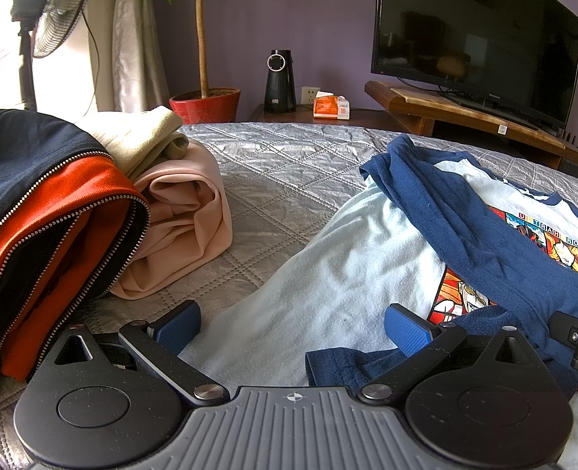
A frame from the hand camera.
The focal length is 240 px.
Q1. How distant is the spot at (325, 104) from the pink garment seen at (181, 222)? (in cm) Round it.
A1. 104 centimetres.

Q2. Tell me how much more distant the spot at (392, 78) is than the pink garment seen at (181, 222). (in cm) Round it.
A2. 104 centimetres.

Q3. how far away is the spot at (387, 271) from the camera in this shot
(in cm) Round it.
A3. 15 centimetres.

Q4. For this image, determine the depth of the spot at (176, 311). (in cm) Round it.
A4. 10 centimetres.

